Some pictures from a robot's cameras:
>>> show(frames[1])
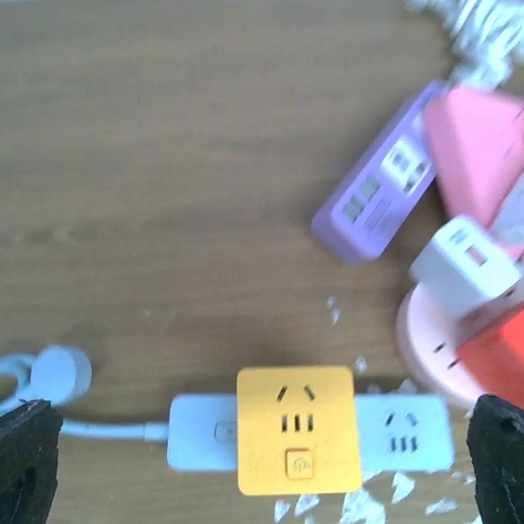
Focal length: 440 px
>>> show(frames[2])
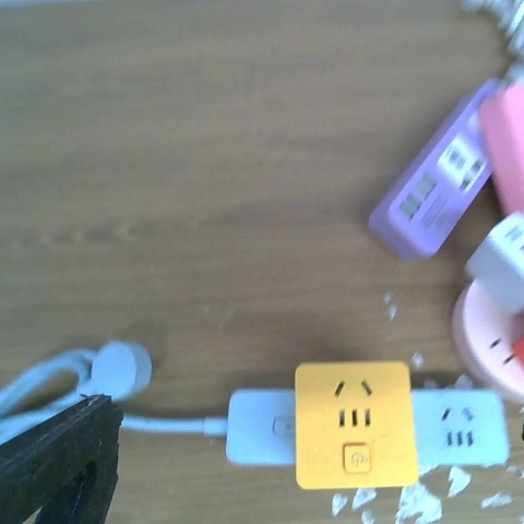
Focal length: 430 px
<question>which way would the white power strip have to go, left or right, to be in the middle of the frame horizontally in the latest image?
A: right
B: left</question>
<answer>B</answer>
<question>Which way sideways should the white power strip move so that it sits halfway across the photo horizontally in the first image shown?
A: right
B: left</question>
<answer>B</answer>
